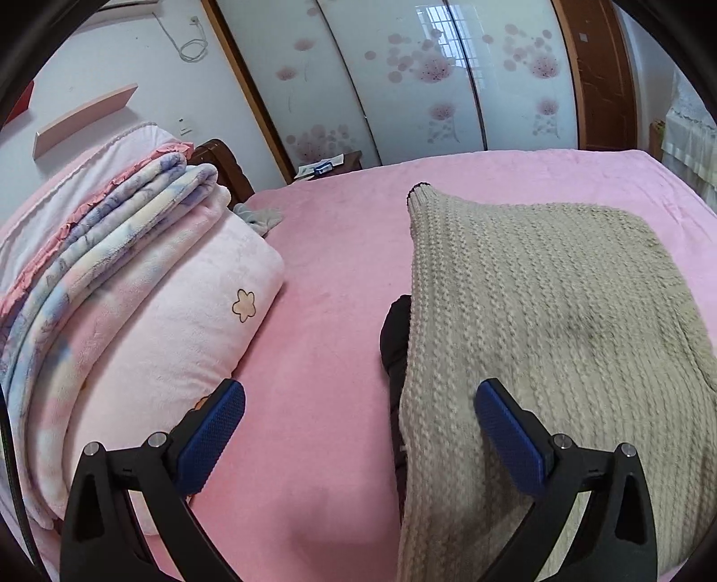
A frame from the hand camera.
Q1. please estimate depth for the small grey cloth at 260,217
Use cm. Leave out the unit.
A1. 87.9

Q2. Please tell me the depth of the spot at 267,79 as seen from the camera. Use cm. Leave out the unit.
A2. 110.0

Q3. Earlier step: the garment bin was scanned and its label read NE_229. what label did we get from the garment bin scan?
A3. NE_229

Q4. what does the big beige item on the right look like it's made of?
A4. It looks like chunky knitted yarn, maybe wool or acrylic.

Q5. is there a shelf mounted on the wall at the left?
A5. Yes, there is.

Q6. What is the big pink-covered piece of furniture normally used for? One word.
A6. Sleeping

